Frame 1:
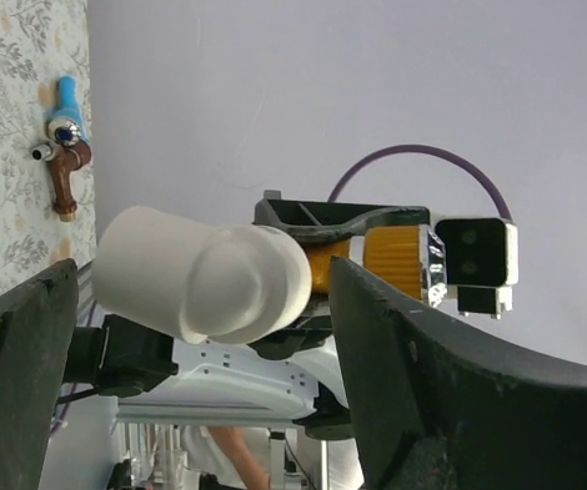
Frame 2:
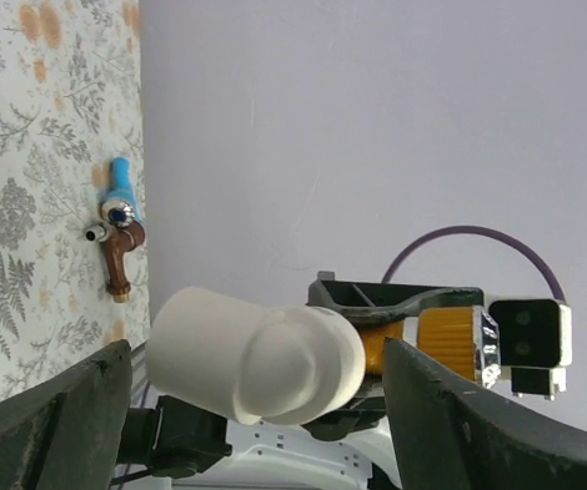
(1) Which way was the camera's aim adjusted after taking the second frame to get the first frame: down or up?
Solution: down
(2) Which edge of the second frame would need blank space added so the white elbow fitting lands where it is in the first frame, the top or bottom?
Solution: bottom
